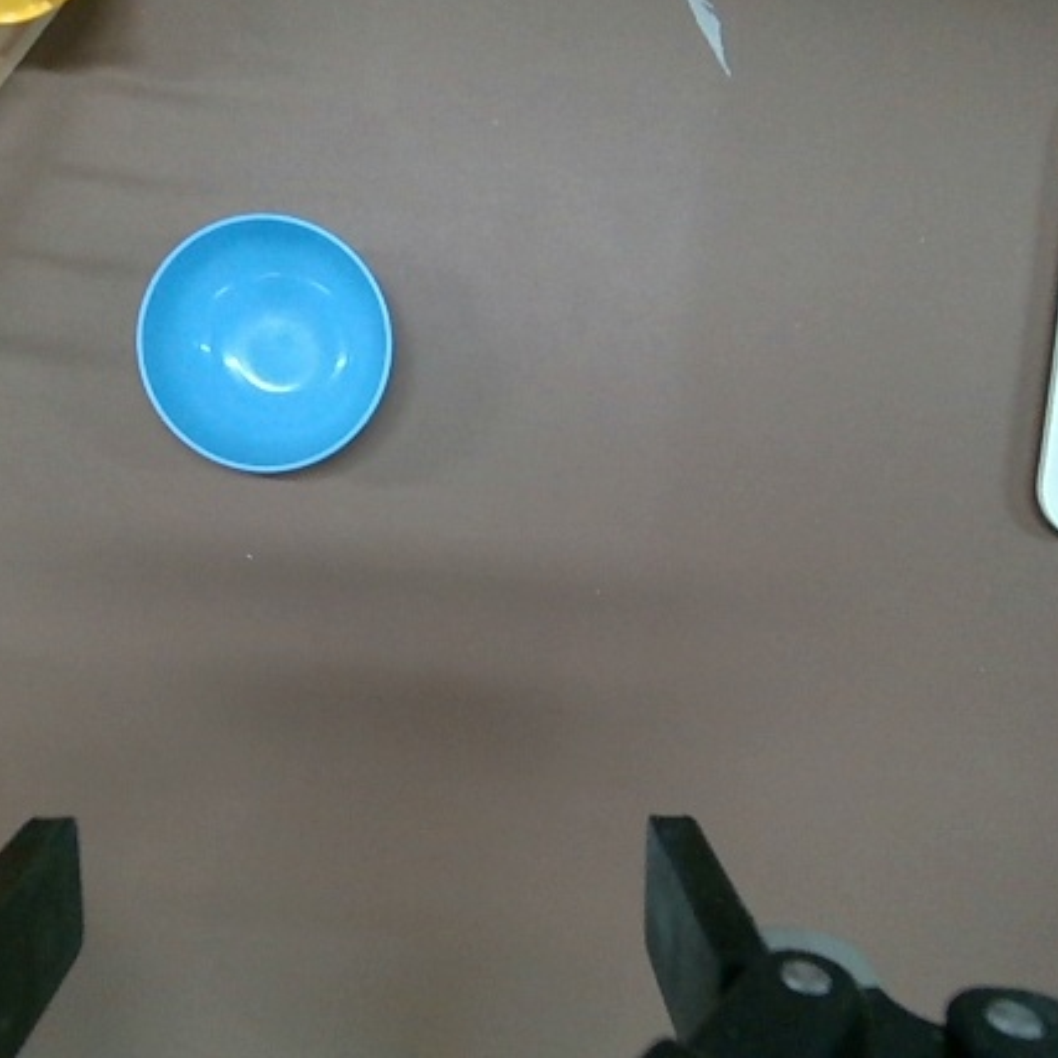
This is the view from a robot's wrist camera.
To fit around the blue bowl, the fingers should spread 14 centimetres.
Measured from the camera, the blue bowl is 54 centimetres away.
